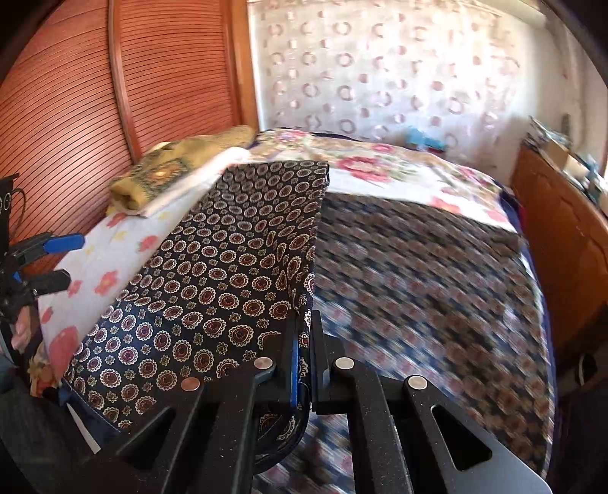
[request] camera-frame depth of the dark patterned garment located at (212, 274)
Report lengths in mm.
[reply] 189
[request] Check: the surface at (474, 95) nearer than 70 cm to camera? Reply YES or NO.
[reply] NO
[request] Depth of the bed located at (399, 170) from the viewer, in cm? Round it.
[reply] 98
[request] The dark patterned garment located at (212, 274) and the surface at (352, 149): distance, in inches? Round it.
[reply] 48
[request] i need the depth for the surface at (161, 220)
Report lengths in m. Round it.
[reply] 0.31
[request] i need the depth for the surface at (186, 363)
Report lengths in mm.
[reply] 135
